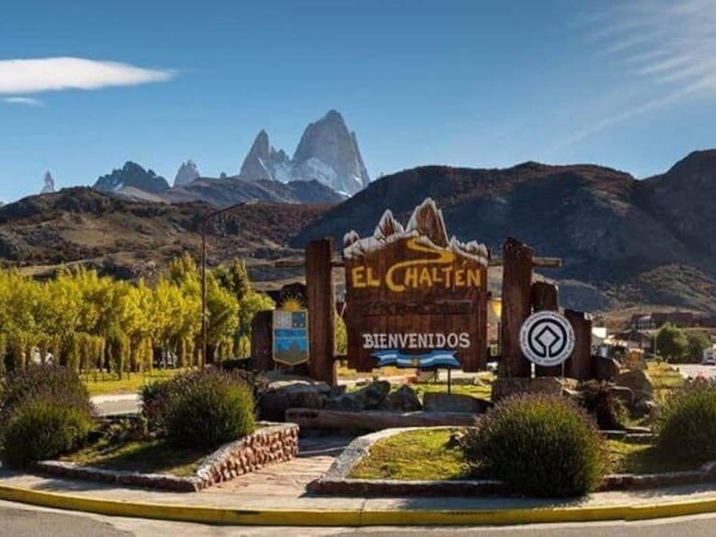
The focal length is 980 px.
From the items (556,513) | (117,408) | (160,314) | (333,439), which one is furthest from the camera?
(160,314)

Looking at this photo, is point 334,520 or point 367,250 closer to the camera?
point 334,520

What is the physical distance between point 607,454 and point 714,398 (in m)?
2.13

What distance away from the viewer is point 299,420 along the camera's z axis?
20798mm

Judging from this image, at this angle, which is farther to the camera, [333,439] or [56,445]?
[333,439]

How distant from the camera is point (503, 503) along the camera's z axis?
1254 cm

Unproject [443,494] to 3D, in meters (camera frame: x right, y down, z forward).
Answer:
(1.13, 3.00, 13.06)

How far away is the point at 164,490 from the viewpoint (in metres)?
13.7

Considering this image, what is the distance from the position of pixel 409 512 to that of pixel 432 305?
10666 mm

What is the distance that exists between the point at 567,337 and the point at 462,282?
8.77ft

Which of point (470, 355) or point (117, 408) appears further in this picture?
point (117, 408)

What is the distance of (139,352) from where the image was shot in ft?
205

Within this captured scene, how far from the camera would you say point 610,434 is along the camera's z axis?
1684 centimetres

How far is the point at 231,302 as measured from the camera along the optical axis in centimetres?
7120

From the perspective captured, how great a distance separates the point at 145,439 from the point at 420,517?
6193mm

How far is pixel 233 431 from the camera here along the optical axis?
1553 cm

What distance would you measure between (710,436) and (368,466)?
4.97 meters

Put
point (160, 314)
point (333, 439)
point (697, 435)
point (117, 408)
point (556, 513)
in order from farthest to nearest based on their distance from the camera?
1. point (160, 314)
2. point (117, 408)
3. point (333, 439)
4. point (697, 435)
5. point (556, 513)

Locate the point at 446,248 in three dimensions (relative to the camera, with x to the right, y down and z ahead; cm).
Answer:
(201, -45, 2242)

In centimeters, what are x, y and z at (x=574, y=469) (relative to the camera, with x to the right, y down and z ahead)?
(282, 261, 1283)

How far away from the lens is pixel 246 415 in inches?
621

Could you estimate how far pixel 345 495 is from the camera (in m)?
13.2

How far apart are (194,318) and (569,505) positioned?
57.3 m
